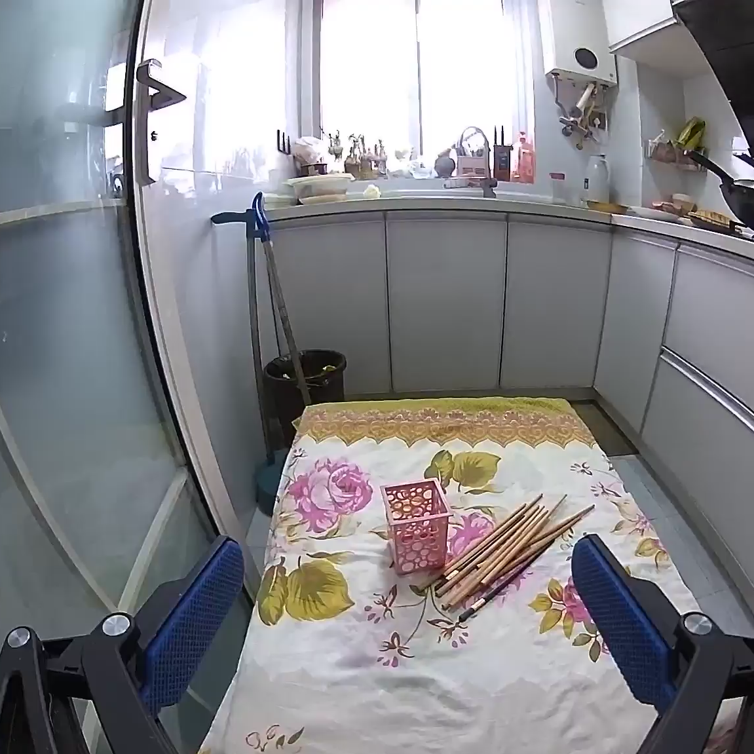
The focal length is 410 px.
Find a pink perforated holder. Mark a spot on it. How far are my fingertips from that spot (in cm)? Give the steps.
Where the fingertips would meet: pixel (409, 534), depth ≈ 13.1 cm
Pink perforated holder: pixel (417, 534), depth ≈ 47.8 cm
Forward = object depth − fingertip depth = 47.8 − 13.1 = 34.7 cm
Right of the fingertips ≈ 0.9 cm
Down from the fingertips ≈ 9.3 cm
Total distance = √(forward² + right² + down²) = √(34.7² + 0.9² + 9.3²) = 35.9 cm
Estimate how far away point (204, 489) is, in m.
0.53
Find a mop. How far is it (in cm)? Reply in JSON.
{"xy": [283, 310], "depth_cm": 88.3}
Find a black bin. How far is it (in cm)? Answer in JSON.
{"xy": [326, 391], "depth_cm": 113.4}
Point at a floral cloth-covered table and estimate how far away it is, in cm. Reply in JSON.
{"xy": [411, 688], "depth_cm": 36.4}
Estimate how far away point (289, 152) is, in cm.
135.2
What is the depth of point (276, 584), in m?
0.48
